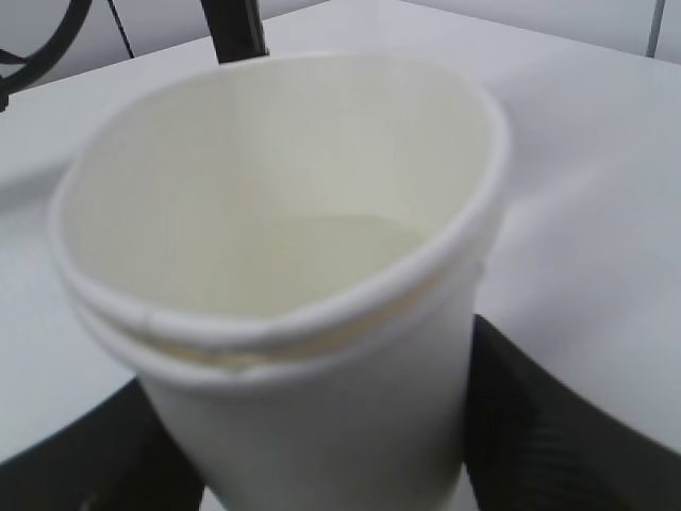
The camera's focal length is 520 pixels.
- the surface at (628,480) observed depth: 6.3 cm
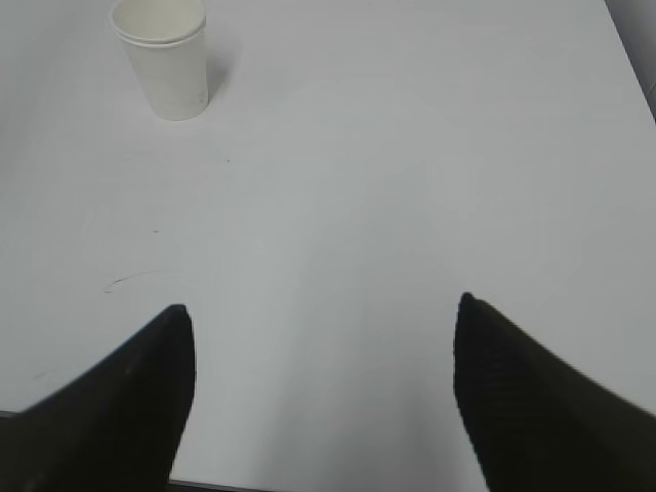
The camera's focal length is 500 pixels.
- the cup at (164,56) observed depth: 40.0 cm
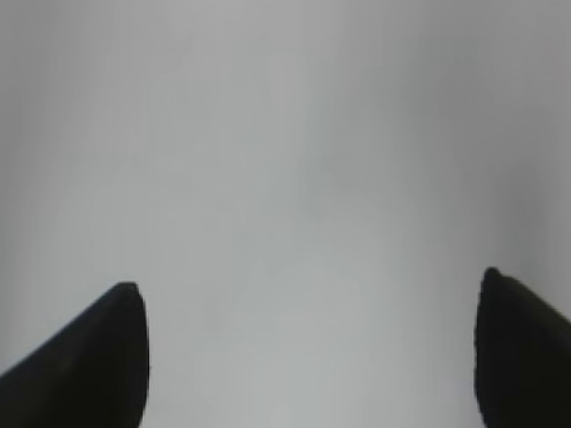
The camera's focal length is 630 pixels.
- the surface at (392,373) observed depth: 40.2 cm
